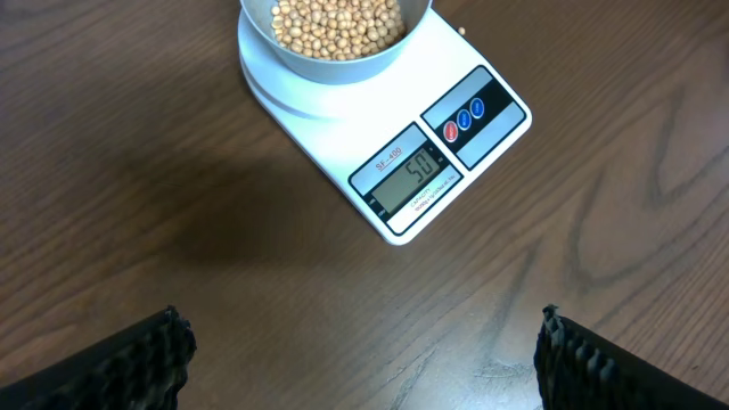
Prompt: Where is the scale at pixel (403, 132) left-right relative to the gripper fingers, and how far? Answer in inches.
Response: Roughly 1.1 inches right.

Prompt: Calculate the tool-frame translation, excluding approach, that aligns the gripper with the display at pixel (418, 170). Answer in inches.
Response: It's 1.5 inches right and 0.9 inches down.

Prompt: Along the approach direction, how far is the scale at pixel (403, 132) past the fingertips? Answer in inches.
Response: 7.7 inches.

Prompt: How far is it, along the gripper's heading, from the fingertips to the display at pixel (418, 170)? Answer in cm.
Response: Approximately 18.1 centimeters.

